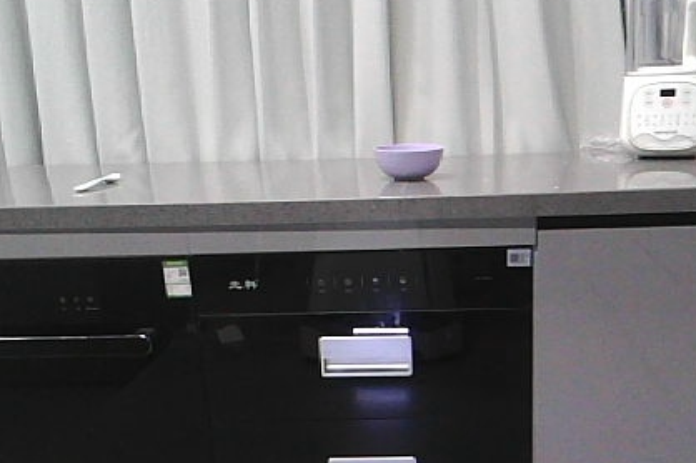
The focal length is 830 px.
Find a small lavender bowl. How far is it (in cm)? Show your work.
Pixel: (405, 160)
Edge pixels: (377, 162), (438, 162)
Apparent span = 438 - 377 = 61 px
Physical span ≈ 11.2 cm
Distance = focal length × physical span / apparent span = 830 × 11.2 / 61 = 152.4 cm
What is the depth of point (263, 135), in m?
1.944
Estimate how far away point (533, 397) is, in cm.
146.1
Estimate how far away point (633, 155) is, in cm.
171.5
